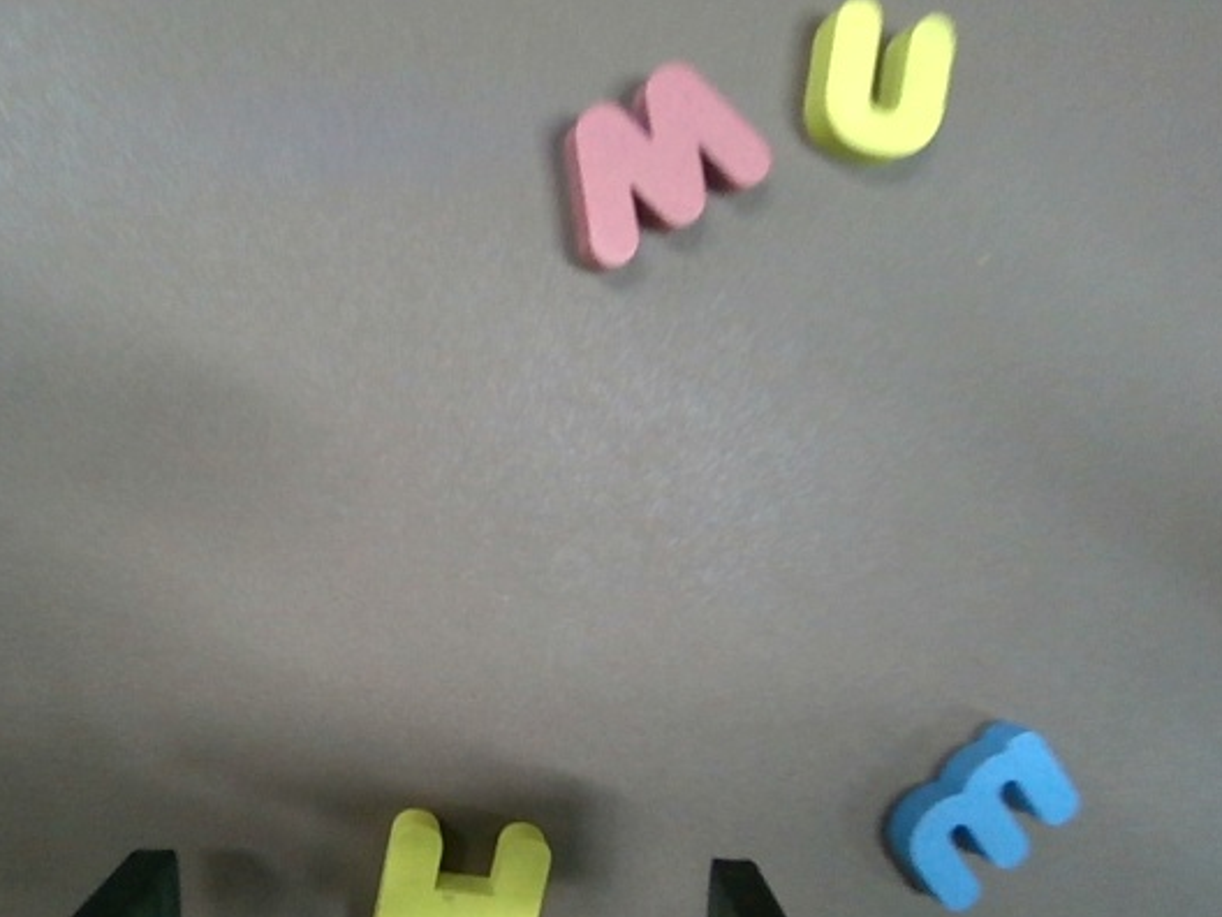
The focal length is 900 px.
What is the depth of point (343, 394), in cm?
15.1
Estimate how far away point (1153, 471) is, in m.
0.185
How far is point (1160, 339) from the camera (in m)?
0.180
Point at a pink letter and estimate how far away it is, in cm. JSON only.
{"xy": [626, 160], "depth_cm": 14.8}
